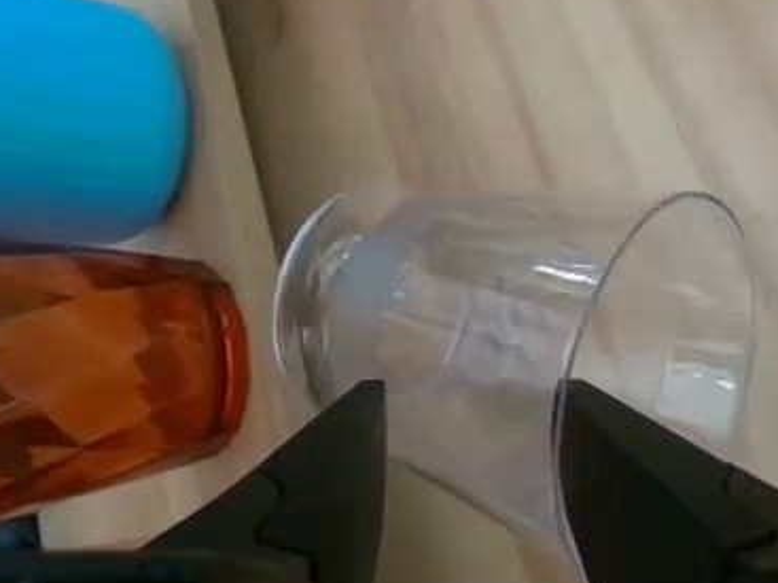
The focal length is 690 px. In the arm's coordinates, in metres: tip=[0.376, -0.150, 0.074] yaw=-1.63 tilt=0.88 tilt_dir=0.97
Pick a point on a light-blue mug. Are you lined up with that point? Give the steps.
Light-blue mug: pixel (5, 113)
Going straight down, the gripper lands at: (667, 383)
Error right in the image: about -0.139 m
Error up in the image: about 0.070 m
Image right, in the arm's axes = (cos(yaw), sin(yaw)) = (cos(-1.63), sin(-1.63)) = (-0.059, -0.998)
Image up, in the arm's axes = (-sin(yaw), cos(yaw)) = (0.998, -0.059)
Move = error right * image right + error up * image up = -0.139 * (-0.059, -0.998) + 0.070 * (0.998, -0.059) = (0.078, 0.135) m
Goal = tip + move = (0.376, -0.150) + (0.078, 0.135) = (0.454, -0.015) m
Distance to move = sqrt(0.078^2 + 0.135^2) = 0.156 m
Lined up (within 0.02 m)? 0.156 >= 0.02, so no
